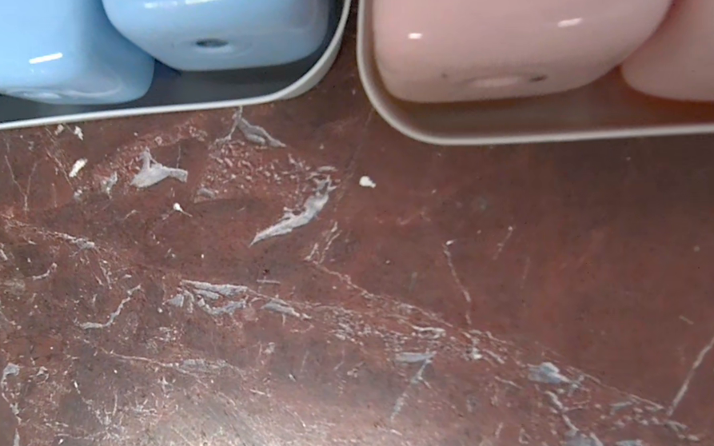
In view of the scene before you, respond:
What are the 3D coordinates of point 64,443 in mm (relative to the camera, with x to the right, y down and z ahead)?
(-139, 99, 226)

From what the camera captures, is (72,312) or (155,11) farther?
(72,312)

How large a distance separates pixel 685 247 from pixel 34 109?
218 millimetres

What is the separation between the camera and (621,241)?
0.672 ft

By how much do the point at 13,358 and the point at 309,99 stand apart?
7.07 inches

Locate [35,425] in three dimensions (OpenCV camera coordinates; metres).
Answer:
(-0.156, 0.093, 0.228)

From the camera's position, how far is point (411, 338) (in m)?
0.211

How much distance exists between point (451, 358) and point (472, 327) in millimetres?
13

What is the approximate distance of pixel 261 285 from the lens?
0.215 m

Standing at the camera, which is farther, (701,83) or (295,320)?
(295,320)

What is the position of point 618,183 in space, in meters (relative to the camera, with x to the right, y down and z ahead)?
(0.076, -0.009, 0.204)

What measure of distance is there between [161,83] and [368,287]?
10.2 cm

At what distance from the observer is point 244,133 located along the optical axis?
214 millimetres

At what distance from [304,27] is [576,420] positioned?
0.151m

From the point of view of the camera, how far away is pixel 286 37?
15.3 centimetres

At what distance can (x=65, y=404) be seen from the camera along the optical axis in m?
0.226

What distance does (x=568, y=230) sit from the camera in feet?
0.675

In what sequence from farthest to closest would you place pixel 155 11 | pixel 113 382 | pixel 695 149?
pixel 113 382, pixel 695 149, pixel 155 11

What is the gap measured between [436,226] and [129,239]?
12.2 centimetres

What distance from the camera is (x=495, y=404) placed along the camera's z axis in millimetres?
209

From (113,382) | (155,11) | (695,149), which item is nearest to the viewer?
(155,11)

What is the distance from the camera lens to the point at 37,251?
22.4 cm

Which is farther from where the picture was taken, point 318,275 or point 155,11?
point 318,275
